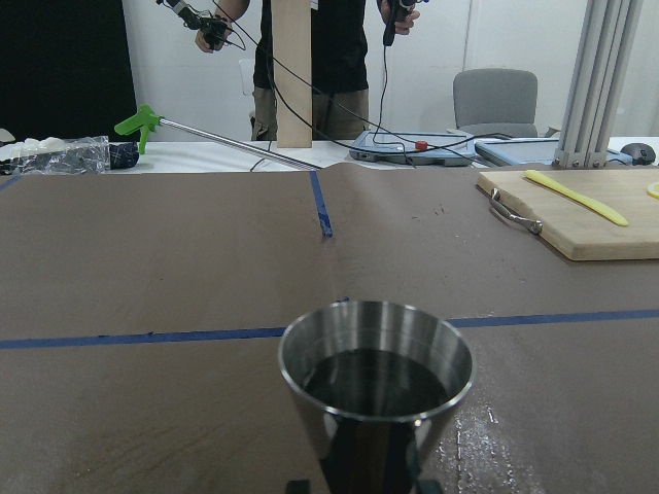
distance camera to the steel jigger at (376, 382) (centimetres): 18
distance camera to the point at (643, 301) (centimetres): 37
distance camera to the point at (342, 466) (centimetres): 16
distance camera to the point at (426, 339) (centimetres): 18
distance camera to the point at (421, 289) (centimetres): 38
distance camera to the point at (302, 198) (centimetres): 58
